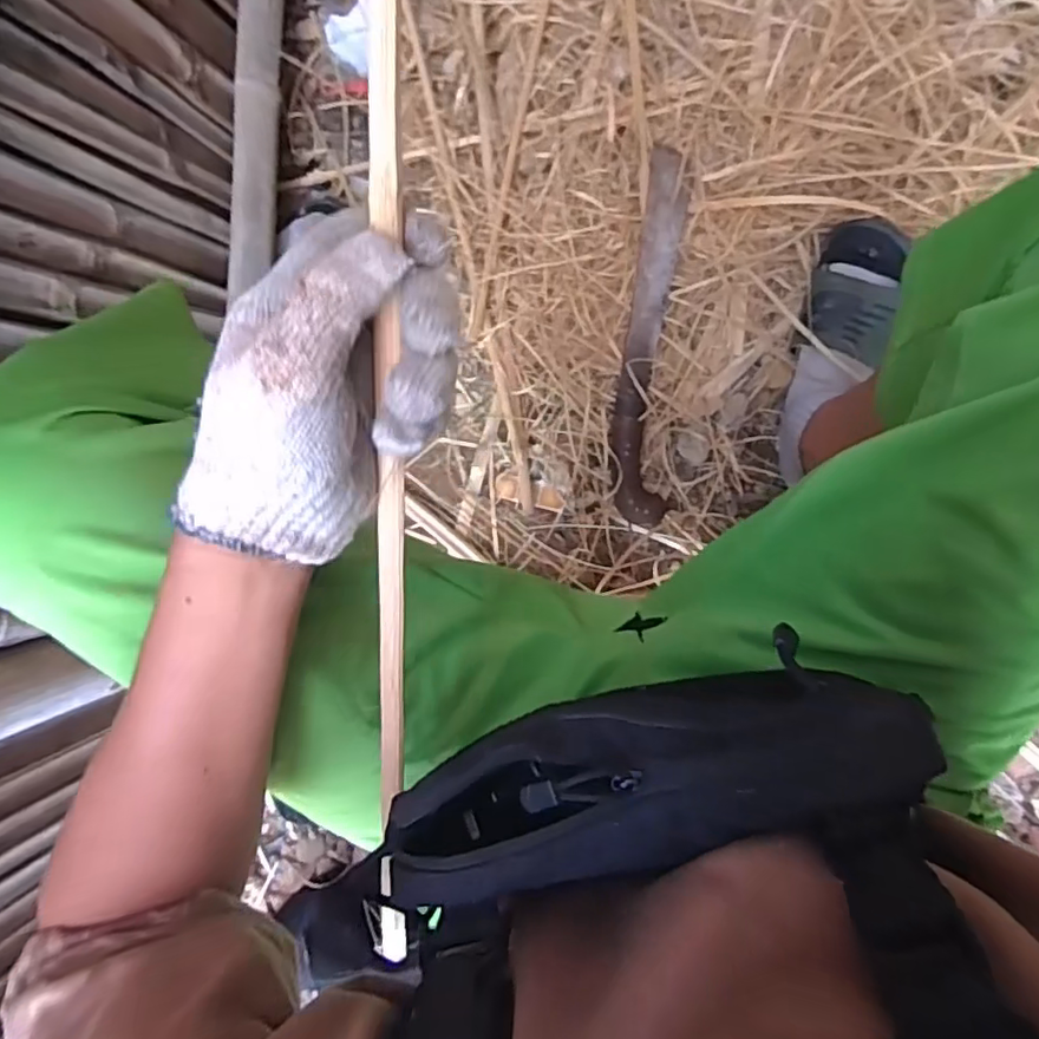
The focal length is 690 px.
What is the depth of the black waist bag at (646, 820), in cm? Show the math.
Edges: (282, 924), (922, 702)
True span ≈ 28.3 cm
Span in pixels = sqrt((922 - 282)^2 + (924 - 702)^2) = 677 px
Distance from the camera = focal length * true span / span in pixels = 690 * 28.3 / 677 = 28.8 cm
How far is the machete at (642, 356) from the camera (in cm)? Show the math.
Edges: (661, 144), (632, 523)
True span ≈ 41.8 cm
Span in pixels = sqrt((661 - 632)^2 + (523 - 144)^2) = 380 px
Distance from the camera = focal length * true span / span in pixels = 690 * 41.8 / 380 = 75.9 cm
